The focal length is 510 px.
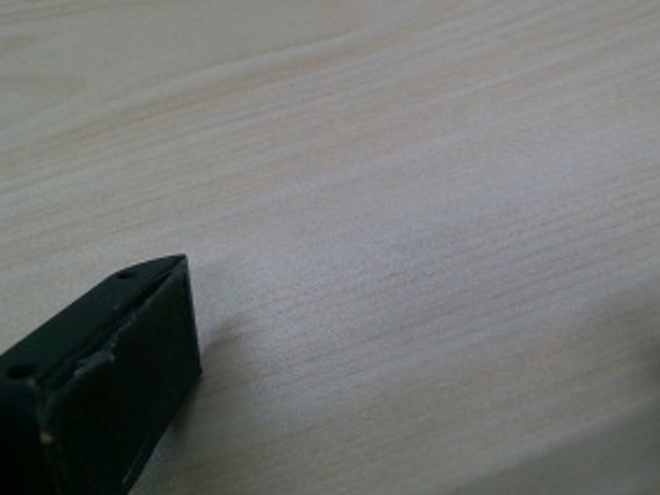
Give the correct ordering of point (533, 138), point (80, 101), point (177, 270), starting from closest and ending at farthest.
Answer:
point (177, 270), point (533, 138), point (80, 101)

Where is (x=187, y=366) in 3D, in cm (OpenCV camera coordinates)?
(-2.4, 2.0, 9.0)

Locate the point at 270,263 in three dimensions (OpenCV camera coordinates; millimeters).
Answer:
(-12, 4, 112)

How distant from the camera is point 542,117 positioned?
12.1cm

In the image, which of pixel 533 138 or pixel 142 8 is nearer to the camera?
pixel 533 138

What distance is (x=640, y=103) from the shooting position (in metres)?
0.119

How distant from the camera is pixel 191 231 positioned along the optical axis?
4.63 inches

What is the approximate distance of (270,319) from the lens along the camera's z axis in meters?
0.106

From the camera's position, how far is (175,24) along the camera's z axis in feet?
0.485

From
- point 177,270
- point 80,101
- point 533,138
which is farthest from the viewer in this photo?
point 80,101

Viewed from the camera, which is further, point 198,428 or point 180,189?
point 180,189

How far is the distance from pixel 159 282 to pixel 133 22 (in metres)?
0.101

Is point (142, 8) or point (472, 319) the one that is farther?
point (142, 8)

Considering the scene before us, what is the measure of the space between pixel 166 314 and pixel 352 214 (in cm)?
4.9

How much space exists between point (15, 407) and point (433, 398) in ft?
0.216

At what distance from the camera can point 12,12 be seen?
0.512ft

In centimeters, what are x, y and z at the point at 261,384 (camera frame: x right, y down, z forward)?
(-1.3, 2.7, 10.1)

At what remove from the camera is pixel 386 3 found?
14.4 centimetres

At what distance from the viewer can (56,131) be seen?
13.5 cm

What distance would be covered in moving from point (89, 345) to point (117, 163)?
7.2cm

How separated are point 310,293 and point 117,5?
0.353 feet

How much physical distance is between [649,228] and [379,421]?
0.237ft

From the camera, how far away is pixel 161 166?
0.415 feet
